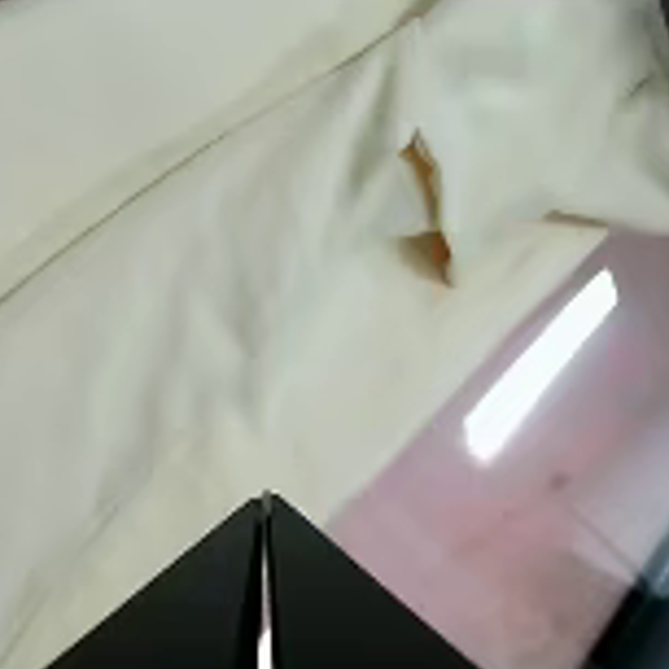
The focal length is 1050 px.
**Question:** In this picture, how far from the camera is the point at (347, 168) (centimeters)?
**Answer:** 31.8 cm.

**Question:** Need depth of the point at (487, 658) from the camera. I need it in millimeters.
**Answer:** 436 mm.

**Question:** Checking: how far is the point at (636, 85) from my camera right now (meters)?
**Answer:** 0.454 m.

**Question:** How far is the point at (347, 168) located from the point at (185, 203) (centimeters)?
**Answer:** 5.7 cm.

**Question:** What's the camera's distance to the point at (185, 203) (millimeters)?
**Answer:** 285 mm.

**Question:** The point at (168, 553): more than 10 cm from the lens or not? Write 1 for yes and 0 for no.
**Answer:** 1

